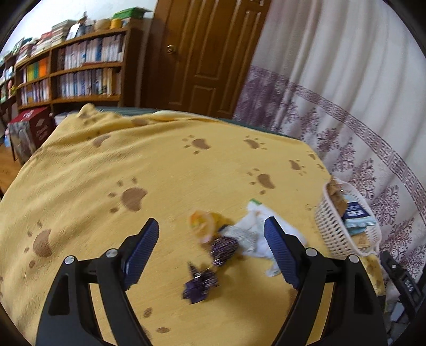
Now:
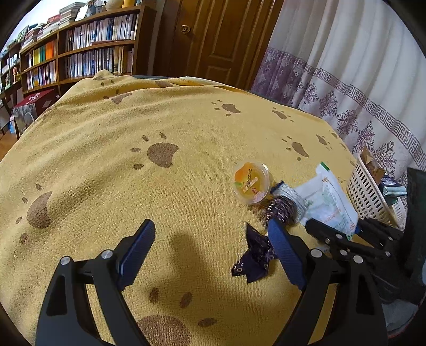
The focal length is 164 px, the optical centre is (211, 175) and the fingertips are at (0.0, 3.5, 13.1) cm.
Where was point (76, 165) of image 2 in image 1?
[67, 207]
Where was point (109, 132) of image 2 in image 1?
[91, 177]
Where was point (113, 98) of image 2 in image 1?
[95, 140]
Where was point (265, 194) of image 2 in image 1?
[211, 237]
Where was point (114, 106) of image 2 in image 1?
[95, 149]
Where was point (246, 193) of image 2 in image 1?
[198, 234]
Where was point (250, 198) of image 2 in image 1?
[200, 238]
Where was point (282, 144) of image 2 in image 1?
[246, 179]
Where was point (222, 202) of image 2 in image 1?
[178, 241]
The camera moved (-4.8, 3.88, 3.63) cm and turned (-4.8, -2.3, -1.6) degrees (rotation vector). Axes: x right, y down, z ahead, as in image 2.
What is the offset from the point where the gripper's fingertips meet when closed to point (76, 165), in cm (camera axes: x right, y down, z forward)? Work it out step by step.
Match in image 1: (67, 207)
Lens distortion: too large to triangulate
Estimated depth: about 14.1 cm
Right of the camera: about -15.5 cm
Down from the camera: about -1.2 cm
From the fingertips = (right, down, depth) - fingertips = (-15.5, -1.2, 14.1) - (0.0, 3.5, 13.1) = (-15.5, -4.7, 1.0) cm
Between the fingers? no
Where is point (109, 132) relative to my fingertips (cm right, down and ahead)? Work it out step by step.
Match in image 1: (91, 177)
Lens distortion: too large to triangulate
Estimated depth: about 18.8 cm
Right of the camera: about -14.0 cm
Down from the camera: about -6.0 cm
From the fingertips = (right, down, depth) - fingertips = (-14.0, -6.0, 18.8) - (0.0, 3.5, 13.1) = (-14.0, -9.5, 5.7) cm
Between the fingers? no
